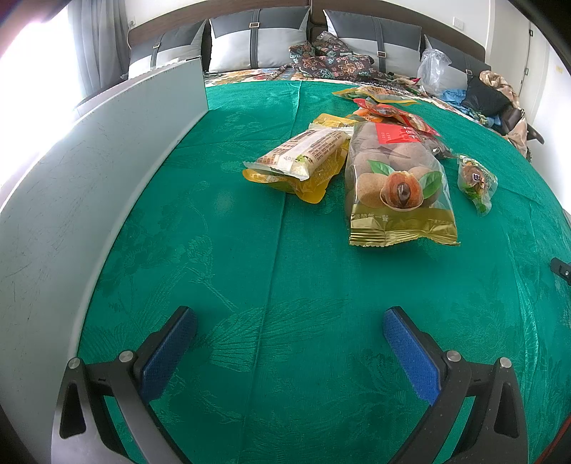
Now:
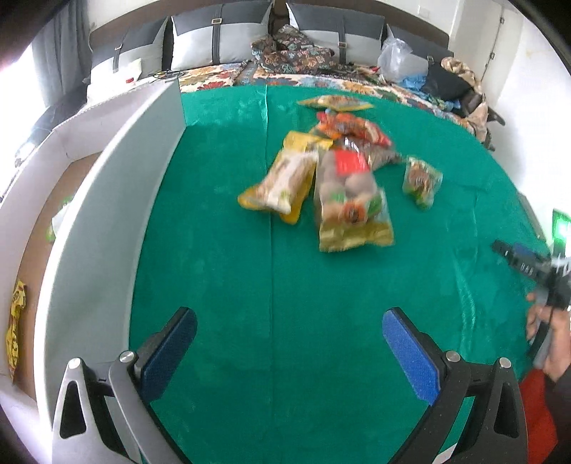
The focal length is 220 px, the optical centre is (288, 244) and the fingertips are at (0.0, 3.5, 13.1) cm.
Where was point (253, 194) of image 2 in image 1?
[261, 160]
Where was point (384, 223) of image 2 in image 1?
[446, 213]
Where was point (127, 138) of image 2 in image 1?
[129, 94]
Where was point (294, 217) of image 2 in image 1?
[316, 196]
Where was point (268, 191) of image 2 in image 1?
[280, 154]
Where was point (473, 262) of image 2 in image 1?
[535, 284]
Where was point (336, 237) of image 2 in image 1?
[375, 228]
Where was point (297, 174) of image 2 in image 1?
[323, 142]
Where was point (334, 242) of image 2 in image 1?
[372, 235]
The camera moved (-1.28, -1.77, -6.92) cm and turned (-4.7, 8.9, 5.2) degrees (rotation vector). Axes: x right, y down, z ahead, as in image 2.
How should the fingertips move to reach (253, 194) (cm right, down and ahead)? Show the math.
Same point in image 1: (261, 160)
Lens distortion: small
With the camera's turn undone = (261, 160) rotated by (4.7, -8.9, -5.2) degrees = (215, 140)
Parallax in y = 140 - 194 = -54 px
Pixels from centre = 140 - 244 = -104 px
Depth = (focal length * move down - pixels from centre * move ahead) / parallax = (220 * (-1.77) - (-104) * (-6.92)) / (-54) = (-389.4 - 719.68) / (-54) = -1109.08 / (-54) = 20.5 cm
Right of the camera ~ -3.4 cm
Down from the camera ~ -4.8 cm
From the fingertips = (right, down, depth) - fingertips = (-3.4, -4.8, 20.5) - (0.0, 3.5, 13.1) = (-3.4, -8.3, 7.4) cm
Between the fingers? no
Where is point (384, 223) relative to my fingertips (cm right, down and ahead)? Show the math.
Same point in image 1: (446, 213)
Lens distortion: too large to triangulate
Estimated depth ~ 19.2 cm
Right of the camera ~ 9.0 cm
Down from the camera ~ -1.9 cm
From the fingertips = (right, down, depth) - fingertips = (9.0, -1.9, 19.2) - (0.0, 3.5, 13.1) = (9.0, -5.4, 6.1) cm
Between the fingers? no
